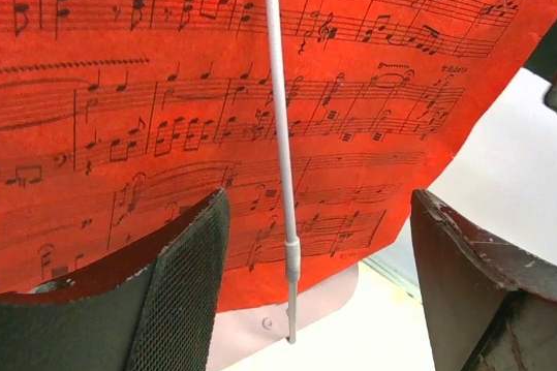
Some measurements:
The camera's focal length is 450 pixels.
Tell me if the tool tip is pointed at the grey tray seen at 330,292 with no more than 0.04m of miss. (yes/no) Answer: no
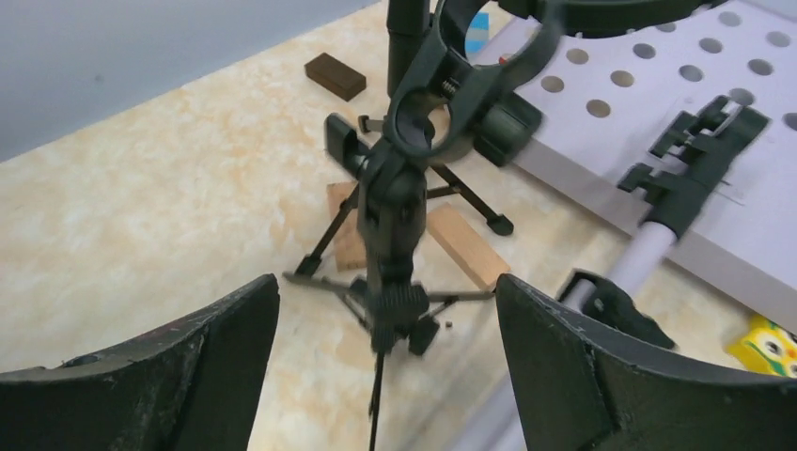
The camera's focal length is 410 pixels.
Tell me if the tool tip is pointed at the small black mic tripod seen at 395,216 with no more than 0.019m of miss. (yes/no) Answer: no
